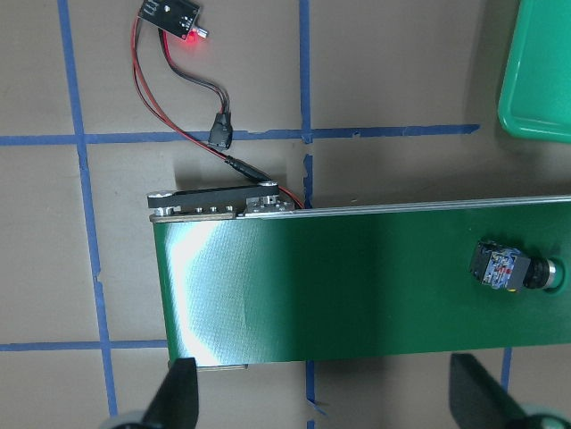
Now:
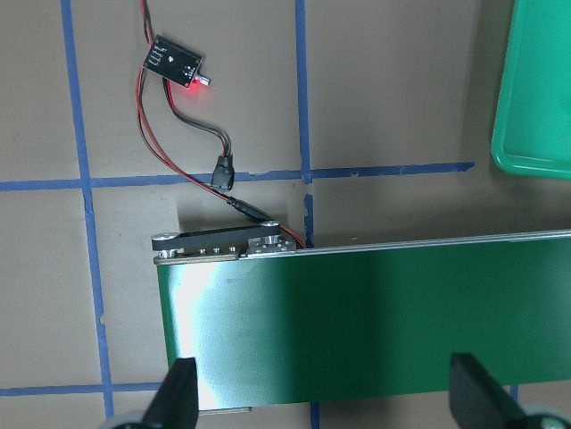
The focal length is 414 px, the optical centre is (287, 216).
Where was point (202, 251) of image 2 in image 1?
[198, 210]
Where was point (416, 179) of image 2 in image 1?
[419, 140]
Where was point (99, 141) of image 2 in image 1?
[93, 95]
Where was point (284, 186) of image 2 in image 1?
[283, 145]
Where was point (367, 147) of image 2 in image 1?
[370, 106]
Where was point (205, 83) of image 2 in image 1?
[203, 35]
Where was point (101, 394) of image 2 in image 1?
[99, 351]
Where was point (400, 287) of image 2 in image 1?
[398, 249]
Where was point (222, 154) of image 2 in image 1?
[220, 111]
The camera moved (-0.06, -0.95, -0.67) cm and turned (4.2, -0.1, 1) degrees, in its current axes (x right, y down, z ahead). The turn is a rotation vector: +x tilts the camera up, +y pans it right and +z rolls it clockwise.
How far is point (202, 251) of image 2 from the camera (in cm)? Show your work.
Same point in image 1: (198, 210)
Lens distortion: small
Without the rotation = (198, 210) rotated by (-4.2, 0.1, -1) degrees = (199, 242)
Disparity in y = 242 − 251 = -9 px, too small to triangulate
Depth by eye ≈ 39.5 cm
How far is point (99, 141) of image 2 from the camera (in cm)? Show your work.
Same point in image 1: (93, 95)
Lens distortion: small
Without the rotation = (93, 95) rotated by (-4.2, 0.1, -1) degrees = (96, 131)
Disparity in y = 131 − 141 = -10 px
Pixels from centre = 131 − 216 = -85 px
Depth = (focal length × move down − pixels from centre × move ahead) ÷ disparity = (414 × (-0.95) − (-85) × (-0.67)) ÷ (-10) = (-393.3 − 56.95) ÷ (-10) = -450.25 ÷ (-10) = 45.0 cm
